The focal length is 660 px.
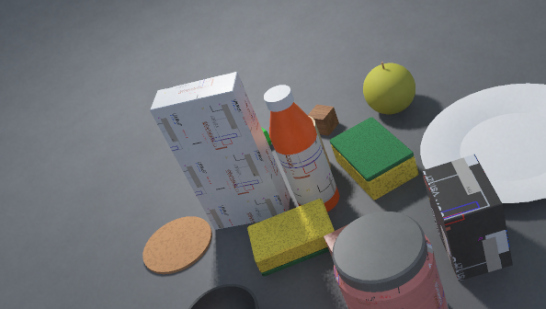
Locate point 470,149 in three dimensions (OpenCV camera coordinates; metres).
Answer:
(0.232, -0.006, 0.773)

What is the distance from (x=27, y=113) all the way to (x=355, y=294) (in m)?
0.881

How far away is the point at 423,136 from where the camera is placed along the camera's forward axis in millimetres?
801

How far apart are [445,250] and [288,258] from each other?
6.59 inches

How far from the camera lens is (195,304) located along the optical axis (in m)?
0.693

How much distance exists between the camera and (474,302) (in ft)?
2.034

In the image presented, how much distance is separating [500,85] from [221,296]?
0.432 metres

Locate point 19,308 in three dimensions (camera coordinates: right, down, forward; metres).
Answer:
(-0.309, 0.188, 0.828)

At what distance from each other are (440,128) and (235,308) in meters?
0.329

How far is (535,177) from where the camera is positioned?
707 mm

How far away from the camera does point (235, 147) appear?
73.2 cm

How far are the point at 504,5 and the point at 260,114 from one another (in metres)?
0.406

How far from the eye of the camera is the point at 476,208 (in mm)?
592

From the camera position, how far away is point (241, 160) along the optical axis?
0.743 metres

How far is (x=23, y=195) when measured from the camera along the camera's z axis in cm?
102.6

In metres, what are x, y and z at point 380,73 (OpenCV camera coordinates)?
(0.138, -0.105, 0.850)

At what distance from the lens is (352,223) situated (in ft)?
1.949
